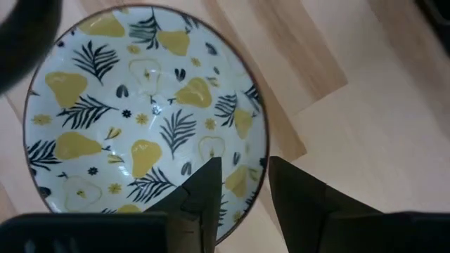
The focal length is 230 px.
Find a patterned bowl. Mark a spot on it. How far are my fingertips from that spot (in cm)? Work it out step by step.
Where the fingertips would meet: pixel (247, 168), depth ≈ 11.0 cm
Patterned bowl: pixel (144, 112), depth ≈ 15.5 cm
Ahead = object depth - fingertip depth = 15.5 - 11.0 = 4.5 cm
Right of the fingertips ≈ -6.6 cm
Down from the fingertips ≈ -3.1 cm
Straight-line distance = √(ahead² + right² + down²) = √(4.5² + (-6.6)² + (-3.1)²) = 8.6 cm
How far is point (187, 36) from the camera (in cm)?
10.9
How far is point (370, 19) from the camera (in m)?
0.14
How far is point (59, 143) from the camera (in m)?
0.13
